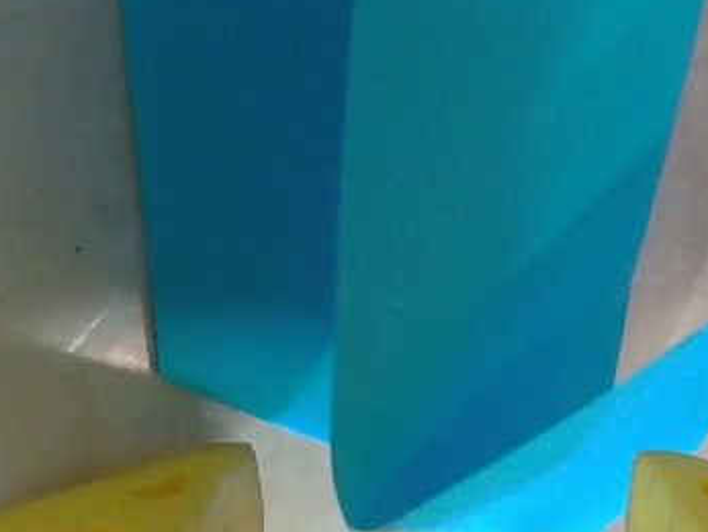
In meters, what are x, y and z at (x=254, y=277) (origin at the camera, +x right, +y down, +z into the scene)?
(-0.010, 0.001, 0.086)

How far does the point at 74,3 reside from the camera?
0.226ft

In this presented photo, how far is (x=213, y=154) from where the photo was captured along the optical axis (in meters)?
0.079

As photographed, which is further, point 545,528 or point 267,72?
point 545,528

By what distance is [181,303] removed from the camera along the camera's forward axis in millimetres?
87

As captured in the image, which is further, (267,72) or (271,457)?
(271,457)

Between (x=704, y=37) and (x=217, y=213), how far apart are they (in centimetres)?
11.0

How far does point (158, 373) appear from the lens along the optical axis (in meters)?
0.091

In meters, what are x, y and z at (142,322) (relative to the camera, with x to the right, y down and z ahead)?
(-0.022, 0.006, 0.086)

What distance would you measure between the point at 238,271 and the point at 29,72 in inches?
1.11

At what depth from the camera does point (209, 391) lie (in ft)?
0.310

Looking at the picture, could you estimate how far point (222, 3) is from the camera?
0.239 ft

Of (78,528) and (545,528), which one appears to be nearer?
(78,528)

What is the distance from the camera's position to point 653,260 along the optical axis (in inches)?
6.61

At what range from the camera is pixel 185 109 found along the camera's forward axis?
0.251 feet

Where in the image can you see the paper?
(473, 107)

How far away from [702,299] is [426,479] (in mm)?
104
